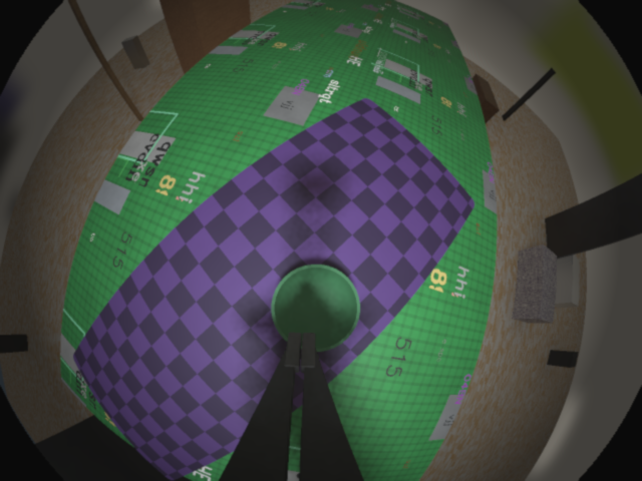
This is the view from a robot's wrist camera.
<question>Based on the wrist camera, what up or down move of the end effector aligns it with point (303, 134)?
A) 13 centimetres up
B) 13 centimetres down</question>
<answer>A</answer>
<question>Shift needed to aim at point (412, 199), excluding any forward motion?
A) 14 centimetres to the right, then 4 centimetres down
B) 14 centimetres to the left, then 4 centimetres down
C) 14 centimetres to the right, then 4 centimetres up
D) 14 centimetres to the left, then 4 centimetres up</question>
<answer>C</answer>
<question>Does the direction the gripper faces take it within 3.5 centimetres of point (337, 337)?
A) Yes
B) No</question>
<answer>B</answer>
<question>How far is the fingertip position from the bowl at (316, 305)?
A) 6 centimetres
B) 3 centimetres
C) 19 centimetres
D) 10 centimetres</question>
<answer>D</answer>
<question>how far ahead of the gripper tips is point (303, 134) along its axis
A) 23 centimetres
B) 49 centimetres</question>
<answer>A</answer>
